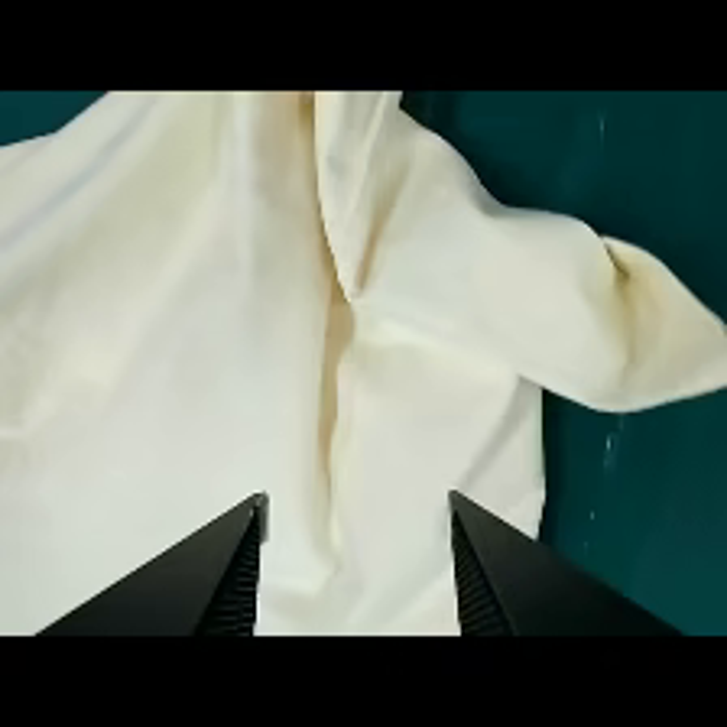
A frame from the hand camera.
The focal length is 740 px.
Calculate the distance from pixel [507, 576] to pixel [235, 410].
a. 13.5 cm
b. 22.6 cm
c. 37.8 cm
b.
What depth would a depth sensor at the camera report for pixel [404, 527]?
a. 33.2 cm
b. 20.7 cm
a.
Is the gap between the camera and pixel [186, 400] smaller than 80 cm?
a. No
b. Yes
b.
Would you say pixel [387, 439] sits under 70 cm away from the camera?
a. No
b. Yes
b.
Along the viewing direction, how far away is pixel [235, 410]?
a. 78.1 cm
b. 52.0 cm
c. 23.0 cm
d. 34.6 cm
d.
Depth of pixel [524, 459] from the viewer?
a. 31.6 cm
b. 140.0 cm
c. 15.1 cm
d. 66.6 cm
a.
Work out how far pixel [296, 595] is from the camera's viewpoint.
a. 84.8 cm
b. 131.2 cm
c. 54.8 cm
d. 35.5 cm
d.
